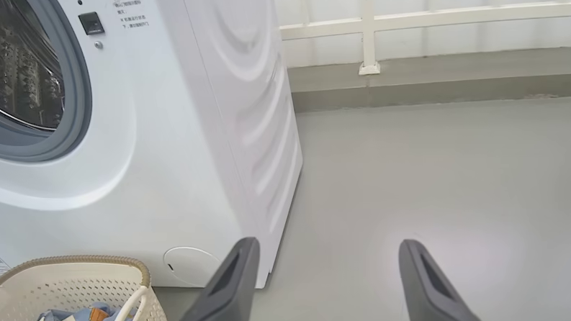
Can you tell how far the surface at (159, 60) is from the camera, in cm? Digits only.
40.5

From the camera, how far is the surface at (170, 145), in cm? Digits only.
46.3

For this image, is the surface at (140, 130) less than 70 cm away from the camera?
yes

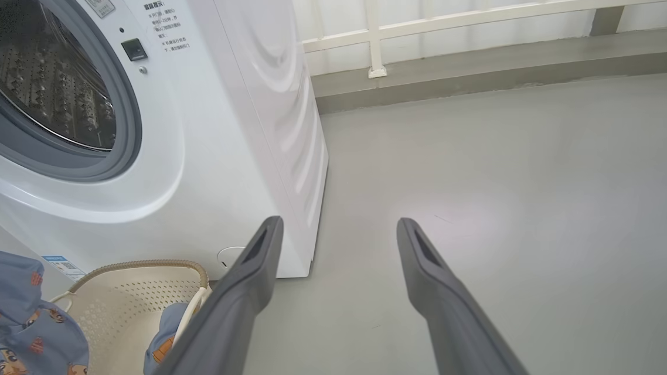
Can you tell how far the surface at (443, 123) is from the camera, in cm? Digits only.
92.7

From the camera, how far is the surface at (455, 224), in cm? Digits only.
61.8

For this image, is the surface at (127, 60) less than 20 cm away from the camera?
no

